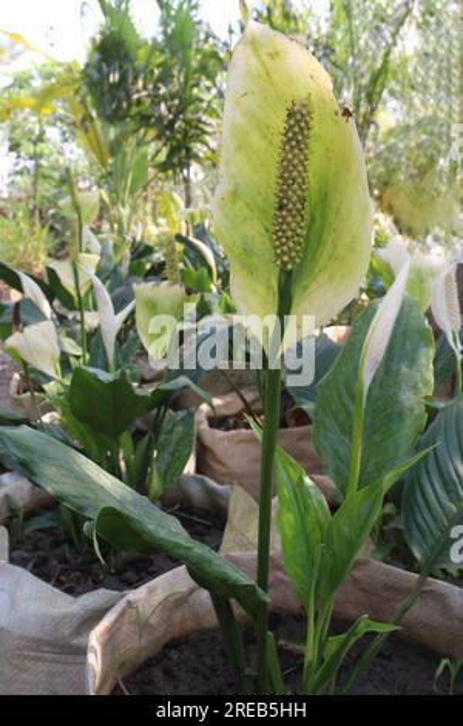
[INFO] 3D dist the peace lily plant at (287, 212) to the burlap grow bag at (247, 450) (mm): 841
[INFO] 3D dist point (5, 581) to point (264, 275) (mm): 516
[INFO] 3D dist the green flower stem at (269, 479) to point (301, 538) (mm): 88
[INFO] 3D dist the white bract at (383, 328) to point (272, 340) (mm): 90
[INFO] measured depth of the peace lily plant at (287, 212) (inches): 35.6
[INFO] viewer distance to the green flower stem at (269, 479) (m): 0.985
